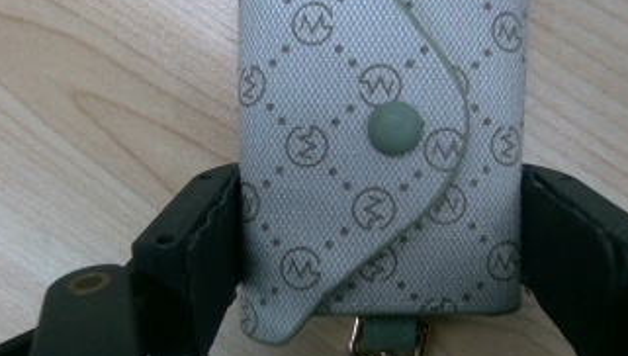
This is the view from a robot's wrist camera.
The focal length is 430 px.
Input: What depth would a depth sensor at the camera report for the spot at (x=190, y=243) in centimeters? A rough figure will do.
Output: 7
Input: What's the distance from my viewpoint to the spot at (x=155, y=180) in centimeters? A rough figure will do.
Output: 11
Input: Find the distance between the spot at (x=517, y=83) and the camera. Use centimeters. A rough figure will do.
Output: 8
Input: Judging from the image, how far is the spot at (x=2, y=57) from the spot at (x=613, y=81) in centimeters? A rough figure will do.
Output: 16
Input: Tell me the distance between the camera and the spot at (x=94, y=220). Use centimeters. A rough figure will do.
Output: 12
Input: Need depth of the spot at (x=589, y=141) from the camera. Use centimeters. A rough figure will do.
Output: 10
